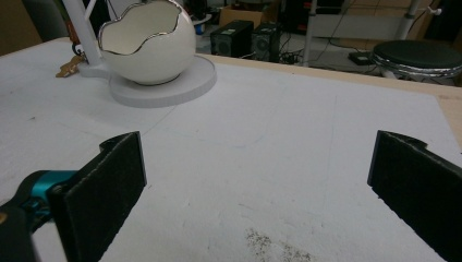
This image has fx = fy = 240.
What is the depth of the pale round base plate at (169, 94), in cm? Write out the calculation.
Physical size ≈ 15.3 cm
Opposite edges: (112, 95), (215, 74)
Size in pixels = √((215 − 112)² + (95 − 74)²) = 105 px
Distance from the camera = focal length × physical size / size in pixels = 240 × 15.3 / 105 = 35.0 cm
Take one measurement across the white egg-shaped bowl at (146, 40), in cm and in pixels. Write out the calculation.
Physical size ≈ 12.4 cm
Opposite edges: (112, 69), (188, 16)
Size in pixels = √((188 − 112)² + (69 − 16)²) = 93 px
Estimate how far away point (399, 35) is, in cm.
152.6
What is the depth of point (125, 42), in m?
0.36
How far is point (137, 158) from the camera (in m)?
0.08
